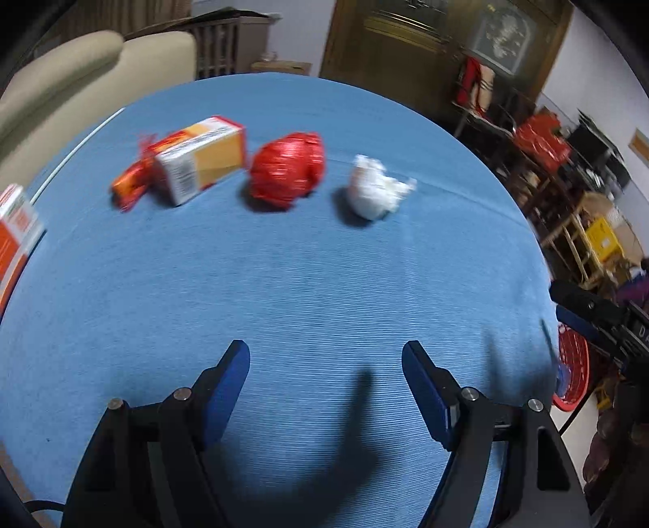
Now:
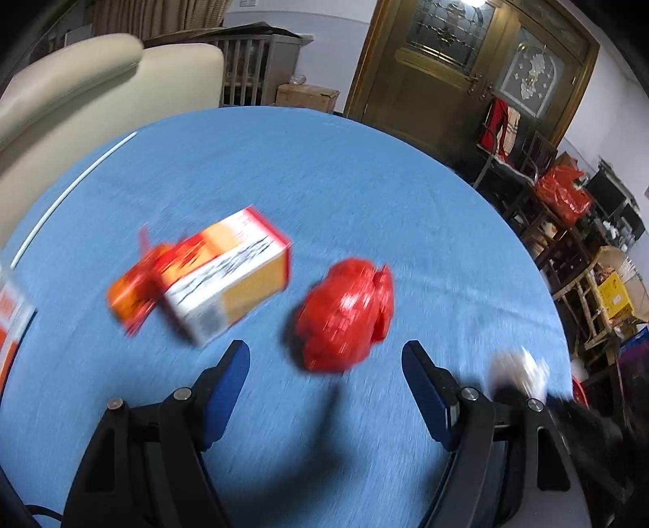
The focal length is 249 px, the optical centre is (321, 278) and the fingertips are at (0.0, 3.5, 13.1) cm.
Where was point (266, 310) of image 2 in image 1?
[229, 182]
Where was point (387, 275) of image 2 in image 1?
[320, 139]
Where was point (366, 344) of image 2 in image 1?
[302, 180]
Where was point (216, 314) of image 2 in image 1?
[190, 171]
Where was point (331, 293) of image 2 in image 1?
[274, 147]
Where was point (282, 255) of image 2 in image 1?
[239, 134]
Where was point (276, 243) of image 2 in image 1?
[234, 128]
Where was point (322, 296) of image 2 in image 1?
[267, 149]
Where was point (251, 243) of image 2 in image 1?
[216, 129]
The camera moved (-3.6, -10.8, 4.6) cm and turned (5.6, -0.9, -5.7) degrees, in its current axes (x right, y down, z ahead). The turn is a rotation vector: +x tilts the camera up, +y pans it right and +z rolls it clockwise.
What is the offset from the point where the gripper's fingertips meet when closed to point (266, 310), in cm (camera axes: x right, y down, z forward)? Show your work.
Same point in image 1: (229, 182)
Lens distortion: too large to triangulate
Estimated depth ≈ 18.7 cm
Right of the camera = (x - centre x) × depth / focal length = (266 - 321) × 18.7 / 249 = -4.1 cm
Down from the camera = (y - centre y) × depth / focal length = (310 - 278) × 18.7 / 249 = 2.4 cm
Offset = (right, down, depth) - fingertips = (-4.1, 2.4, 18.7) - (0.0, 3.5, 13.1) = (-4.1, -1.1, 5.6) cm
Is that point where the fingertips would close? no
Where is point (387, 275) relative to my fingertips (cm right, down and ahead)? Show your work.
Same point in image 1: (320, 139)
Lens distortion: too large to triangulate
Estimated depth ≈ 16.2 cm
Right of the camera = (x - centre x) × depth / focal length = (387 - 321) × 16.2 / 249 = 4.3 cm
Down from the camera = (y - centre y) × depth / focal length = (275 - 278) × 16.2 / 249 = -0.2 cm
Offset = (right, down, depth) - fingertips = (4.3, -0.2, 16.2) - (0.0, 3.5, 13.1) = (4.3, -3.7, 3.1) cm
Is that point where the fingertips would close? no
